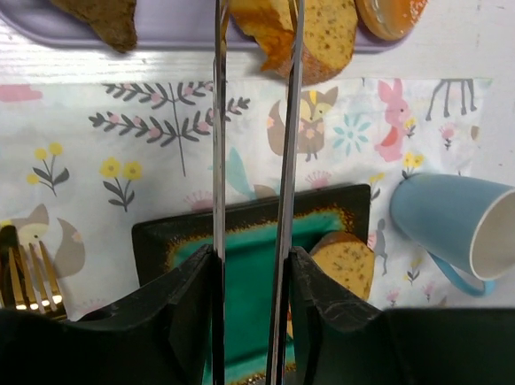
Query: Teleop check — nudging the hand 20 cm forward, would it still be short of the cup at column 472, row 223? Return a boolean.
Result: false
Query: To get my fingers lined up with the cup at column 472, row 223, which way and how far do I move sideways?
Result: right: 16.9 cm
